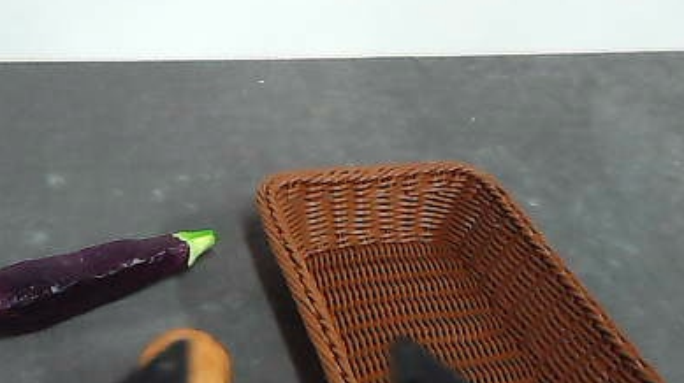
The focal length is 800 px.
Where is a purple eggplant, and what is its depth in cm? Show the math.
Position in the image: (25, 297)
Endpoints: (84, 249), (98, 306)
Apparent size = √((98 - 84)² + (306 - 249)²) = 59 px
True size ≈ 3.8 cm
Distance from the camera = focal length · true size / apparent size = 800 · 3.8 / 59 = 51.5 cm
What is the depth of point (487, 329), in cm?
57.0
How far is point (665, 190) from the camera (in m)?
0.778
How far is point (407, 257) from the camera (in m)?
0.621
